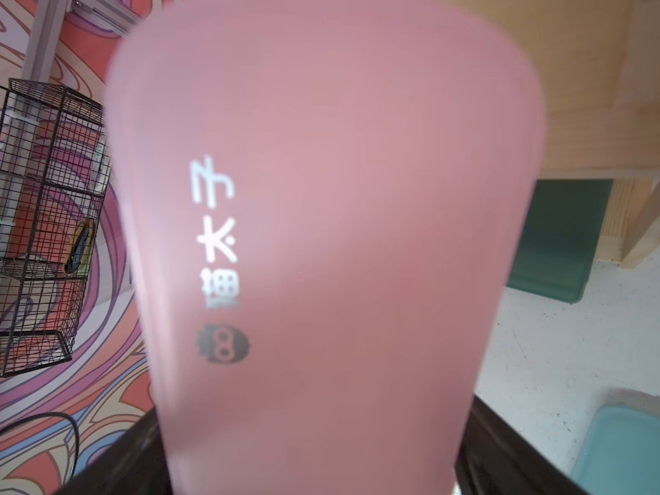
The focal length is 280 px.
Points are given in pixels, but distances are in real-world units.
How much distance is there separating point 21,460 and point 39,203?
17.14 inches

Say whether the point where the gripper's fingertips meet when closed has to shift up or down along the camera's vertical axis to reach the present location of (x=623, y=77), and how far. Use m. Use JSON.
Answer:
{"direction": "up", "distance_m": 0.098}

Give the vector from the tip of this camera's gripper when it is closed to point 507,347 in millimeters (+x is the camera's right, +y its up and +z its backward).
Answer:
(176, -42, -182)

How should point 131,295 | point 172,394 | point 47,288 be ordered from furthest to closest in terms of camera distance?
point 131,295 → point 47,288 → point 172,394

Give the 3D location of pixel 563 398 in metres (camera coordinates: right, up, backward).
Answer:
(0.204, -0.123, -0.245)

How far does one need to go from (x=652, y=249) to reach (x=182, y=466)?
28.4cm

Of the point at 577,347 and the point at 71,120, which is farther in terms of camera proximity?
the point at 71,120

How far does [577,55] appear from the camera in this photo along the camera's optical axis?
3.84 inches

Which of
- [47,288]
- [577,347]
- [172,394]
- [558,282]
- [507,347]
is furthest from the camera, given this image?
[47,288]

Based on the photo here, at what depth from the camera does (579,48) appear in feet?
0.321

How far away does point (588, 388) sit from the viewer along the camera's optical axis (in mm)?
236

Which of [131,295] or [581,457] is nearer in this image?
[581,457]

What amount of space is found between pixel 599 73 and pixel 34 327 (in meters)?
0.707

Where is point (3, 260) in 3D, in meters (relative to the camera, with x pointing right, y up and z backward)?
(-0.503, -0.018, -0.417)

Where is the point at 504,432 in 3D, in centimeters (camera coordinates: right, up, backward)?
(4.4, -4.4, -7.1)

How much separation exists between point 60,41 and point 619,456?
847mm

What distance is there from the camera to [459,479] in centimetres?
8.5

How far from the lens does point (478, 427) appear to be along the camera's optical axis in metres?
0.076

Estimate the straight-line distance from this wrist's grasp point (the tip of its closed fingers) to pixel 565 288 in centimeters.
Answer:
22.7

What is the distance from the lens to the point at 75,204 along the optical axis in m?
0.472

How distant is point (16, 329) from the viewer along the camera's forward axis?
439mm

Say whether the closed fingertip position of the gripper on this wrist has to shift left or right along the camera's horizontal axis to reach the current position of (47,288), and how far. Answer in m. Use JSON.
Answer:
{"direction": "left", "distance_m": 0.478}

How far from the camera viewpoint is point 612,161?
0.085m

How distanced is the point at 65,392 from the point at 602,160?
0.782 meters

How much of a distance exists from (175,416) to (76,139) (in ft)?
1.933

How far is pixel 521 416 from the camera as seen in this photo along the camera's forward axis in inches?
10.29
